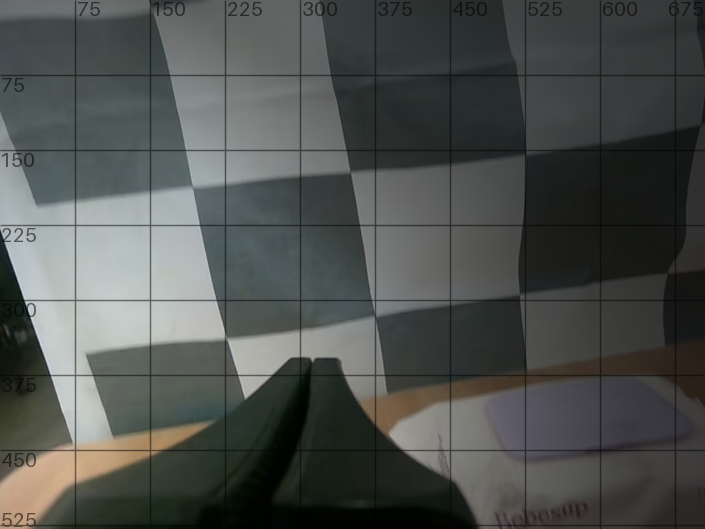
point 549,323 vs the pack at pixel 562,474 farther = Point 549,323.
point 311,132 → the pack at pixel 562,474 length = 0.324 meters.
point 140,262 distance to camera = 0.428 meters.
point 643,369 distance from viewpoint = 0.435 meters.
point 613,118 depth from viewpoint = 0.373 meters.
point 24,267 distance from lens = 0.424 meters.
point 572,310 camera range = 0.468 meters.
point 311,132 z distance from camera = 0.391 meters.
